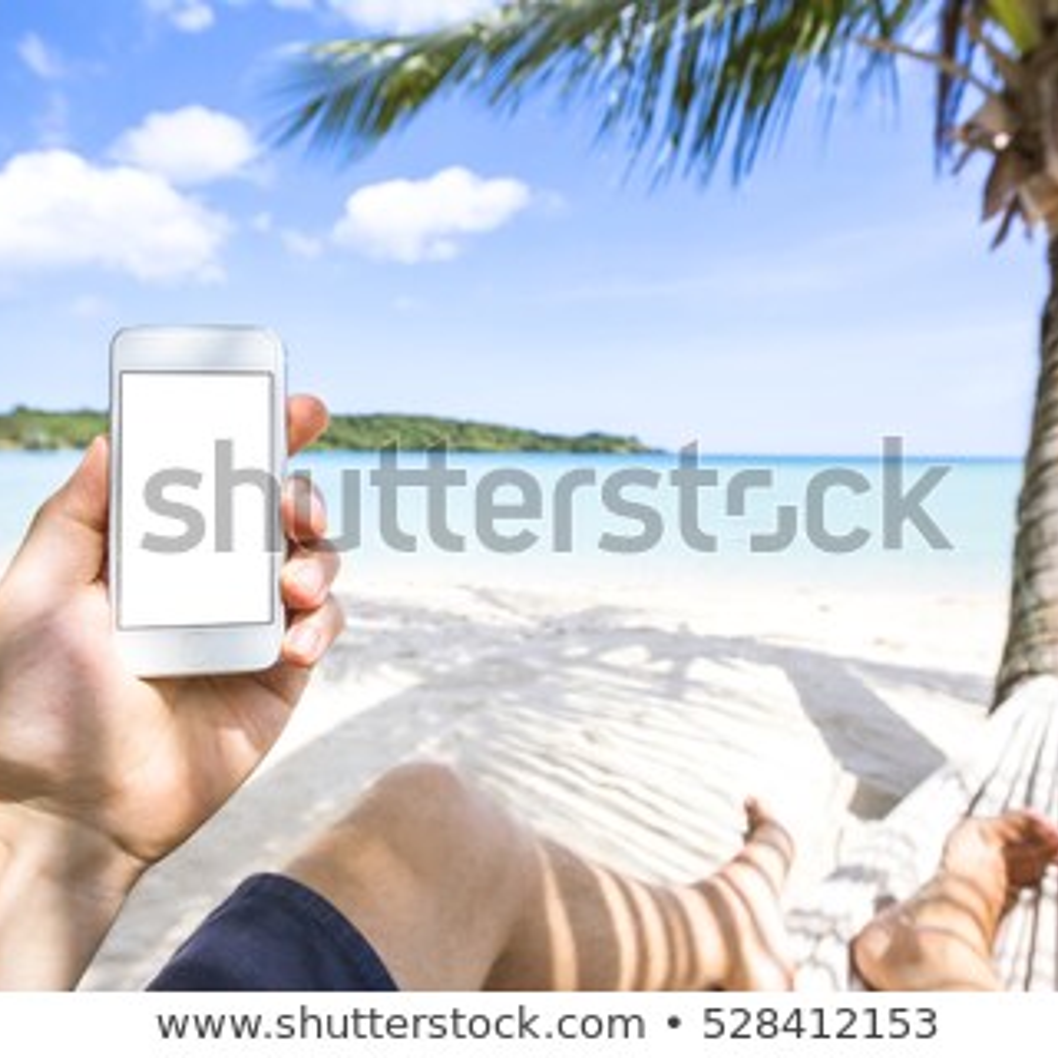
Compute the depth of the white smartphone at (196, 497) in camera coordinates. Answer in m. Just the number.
0.401
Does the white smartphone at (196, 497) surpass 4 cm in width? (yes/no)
yes
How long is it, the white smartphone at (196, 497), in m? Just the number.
0.122
